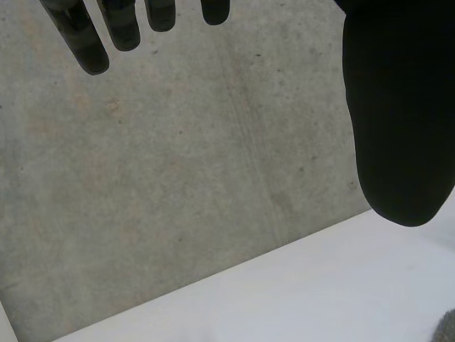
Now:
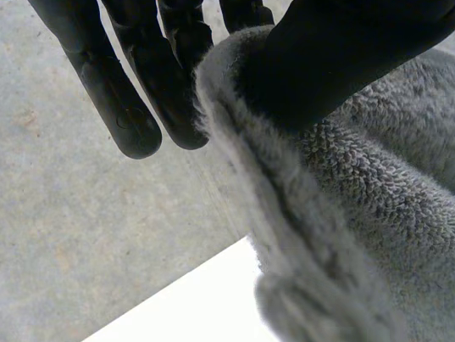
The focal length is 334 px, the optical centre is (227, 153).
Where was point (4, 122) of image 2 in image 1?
[93, 106]
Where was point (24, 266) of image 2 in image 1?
[92, 235]
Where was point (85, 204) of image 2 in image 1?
[150, 190]
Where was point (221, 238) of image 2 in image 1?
[265, 242]
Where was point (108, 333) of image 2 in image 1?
[154, 307]
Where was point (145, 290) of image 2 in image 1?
[189, 276]
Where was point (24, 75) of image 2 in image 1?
[116, 66]
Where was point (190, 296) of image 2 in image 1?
[231, 291]
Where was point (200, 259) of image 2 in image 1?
[243, 257]
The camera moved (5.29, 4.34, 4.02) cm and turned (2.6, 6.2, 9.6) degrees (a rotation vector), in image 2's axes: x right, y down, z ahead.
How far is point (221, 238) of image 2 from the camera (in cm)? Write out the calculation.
Match in image 1: (265, 242)
Lens distortion: small
Without the rotation = (265, 242) rotated by (-2.6, -6.2, -9.6) degrees = (245, 253)
Disparity in x = 245 - 221 = 24 px
Pixels from centre = 245 - 227 = 18 px
Depth = (focal length * move right - pixels from centre * move ahead) / disparity = (334 * 5.29 - 18 * 4.02) / 24 = (1766.86 - 72.36) / 24 = 1694.5 / 24 = 70.6 cm
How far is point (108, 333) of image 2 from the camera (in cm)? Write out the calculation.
Match in image 1: (154, 307)
Lens distortion: small
Without the rotation = (154, 307) rotated by (-2.6, -6.2, -9.6) degrees = (143, 344)
Disparity in x = 143 - 108 = 35 px
Pixels from centre = 143 - 227 = -84 px
Depth = (focal length * move right - pixels from centre * move ahead) / disparity = (334 * 5.29 - (-84) * 4.02) / 35 = (1766.86 - (-337.68)) / 35 = 2104.54 / 35 = 60.1 cm
